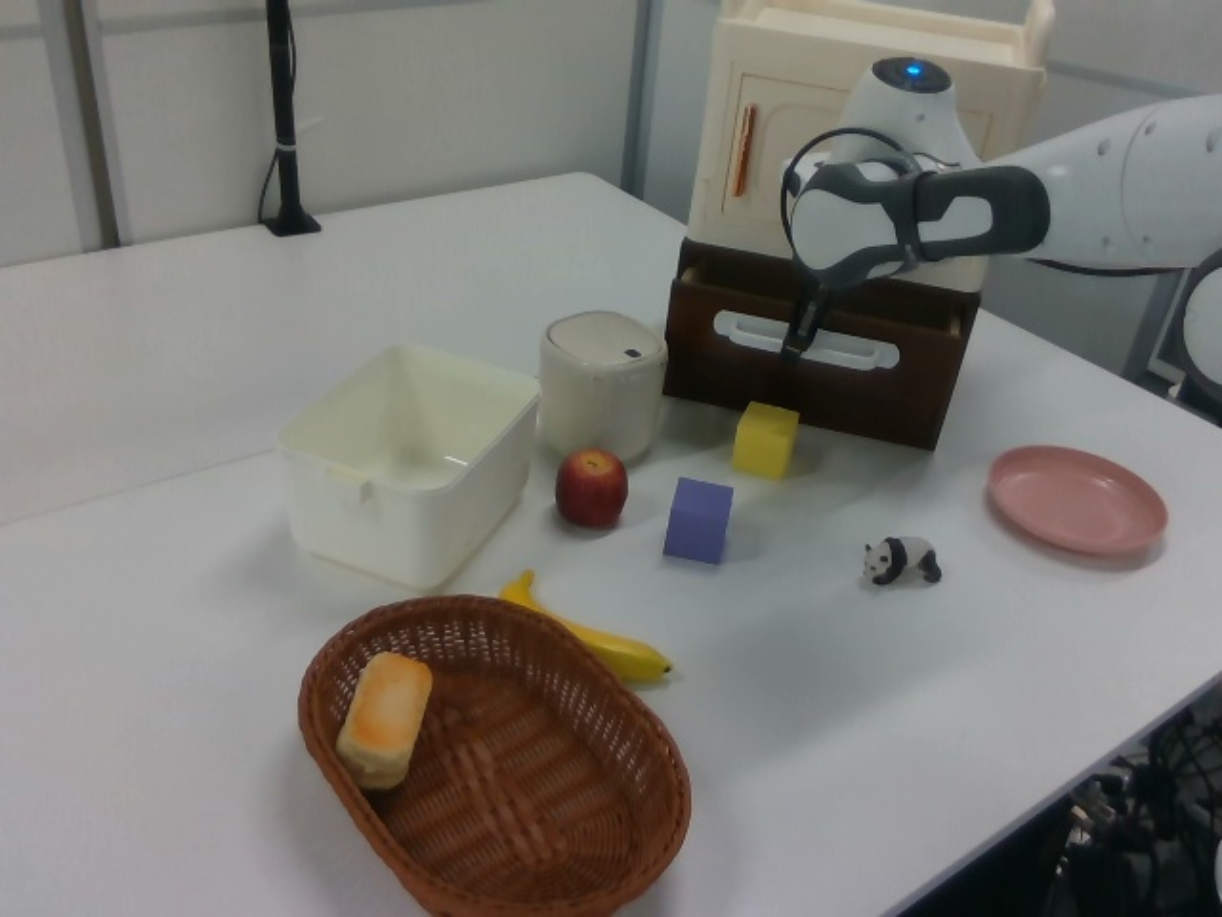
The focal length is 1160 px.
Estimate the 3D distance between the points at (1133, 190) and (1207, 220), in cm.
5.3
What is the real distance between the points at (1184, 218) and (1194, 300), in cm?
8.5
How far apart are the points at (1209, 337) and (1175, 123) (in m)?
0.166
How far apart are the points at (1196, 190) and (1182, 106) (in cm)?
6.8
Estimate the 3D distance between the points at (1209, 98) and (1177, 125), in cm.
2.8
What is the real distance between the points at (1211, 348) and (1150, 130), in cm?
17.6
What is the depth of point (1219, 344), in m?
0.636
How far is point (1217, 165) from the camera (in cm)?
69.1
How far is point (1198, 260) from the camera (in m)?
0.742
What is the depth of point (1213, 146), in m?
0.695
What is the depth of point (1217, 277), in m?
0.642
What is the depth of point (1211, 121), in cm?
70.3
